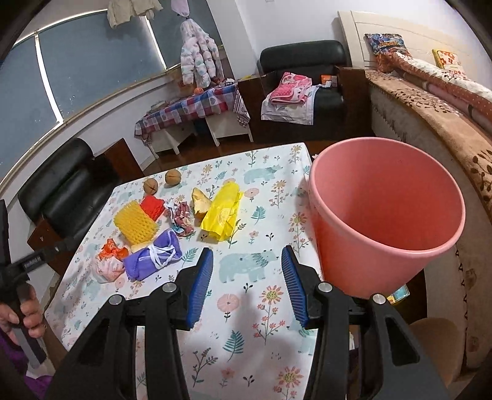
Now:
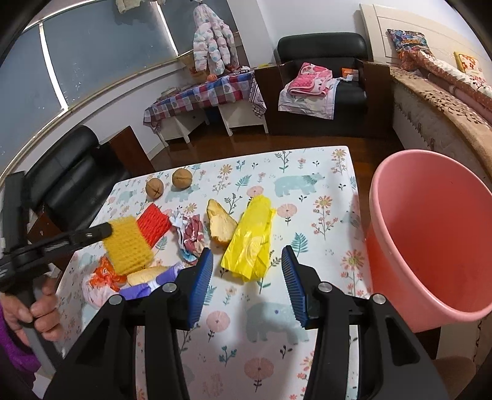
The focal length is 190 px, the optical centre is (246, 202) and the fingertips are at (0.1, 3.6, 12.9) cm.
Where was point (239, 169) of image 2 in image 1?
[217, 167]
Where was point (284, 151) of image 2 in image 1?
[252, 151]
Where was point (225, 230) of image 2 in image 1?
[205, 209]
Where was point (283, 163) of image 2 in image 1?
[252, 160]
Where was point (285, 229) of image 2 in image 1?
[249, 205]
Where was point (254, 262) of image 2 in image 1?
[224, 224]
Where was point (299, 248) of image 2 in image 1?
[259, 216]
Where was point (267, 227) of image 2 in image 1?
[235, 204]
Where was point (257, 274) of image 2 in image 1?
[227, 235]
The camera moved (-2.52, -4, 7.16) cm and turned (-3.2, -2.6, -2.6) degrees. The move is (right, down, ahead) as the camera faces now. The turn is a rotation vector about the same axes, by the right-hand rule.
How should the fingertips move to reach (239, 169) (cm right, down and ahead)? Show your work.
Same point in image 1: (217, 167)
Lens distortion: small
Corrected for the turn = (217, 167) rotated by (3.2, 2.6, 2.6) degrees = (227, 155)
Shift in y = 155 - 169 = -14 px
Pixels from centre = 155 - 202 = -47 px
Depth = (focal length * move down - pixels from centre * move ahead) / shift = (190 * (-4) - (-47) * 7.16) / (-14) = (-760 - (-336.52)) / (-14) = -423.48 / (-14) = 30.2 cm
Right of the camera ≈ -1.2 cm
Down from the camera ≈ -5.4 cm
Offset = (right, down, depth) - fingertips = (-1.2, -5.4, 30.2) - (0.1, 3.6, 12.9) = (-1.3, -9.0, 17.3) cm
Between the fingers? no
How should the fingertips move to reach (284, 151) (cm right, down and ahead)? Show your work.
Same point in image 1: (252, 151)
Lens distortion: small
Corrected for the turn = (252, 151) rotated by (3.2, 2.6, 2.6) degrees = (263, 140)
Shift in x = 263 - 284 = -21 px
Pixels from centre = 263 - 246 = 17 px
Depth = (focal length * move right - pixels from centre * move ahead) / shift = (190 * (-2.52) - 17 * 7.16) / (-21) = (-478.8 - 121.72) / (-21) = -600.52 / (-21) = 28.6 cm
Right of the camera ≈ 5.8 cm
Down from the camera ≈ -8.0 cm
Offset = (right, down, depth) - fingertips = (5.8, -8.0, 28.6) - (0.1, 3.6, 12.9) = (5.7, -11.6, 15.7) cm
Between the fingers? no
